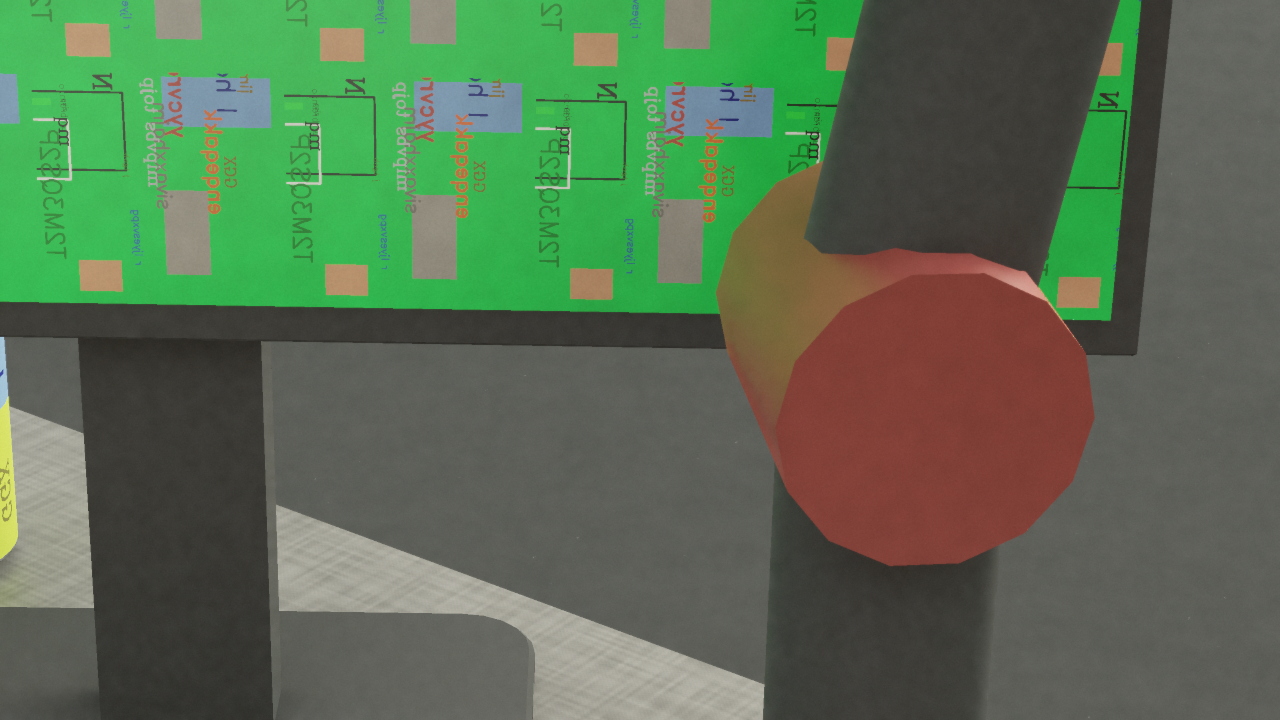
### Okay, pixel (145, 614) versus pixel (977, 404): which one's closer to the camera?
Pixel (977, 404).

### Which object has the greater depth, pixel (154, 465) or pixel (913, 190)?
Pixel (154, 465).

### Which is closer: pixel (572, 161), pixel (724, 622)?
Pixel (572, 161).

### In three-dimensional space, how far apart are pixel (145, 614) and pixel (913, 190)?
Around 33.2 cm.

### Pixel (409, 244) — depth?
Around 84.3 cm.

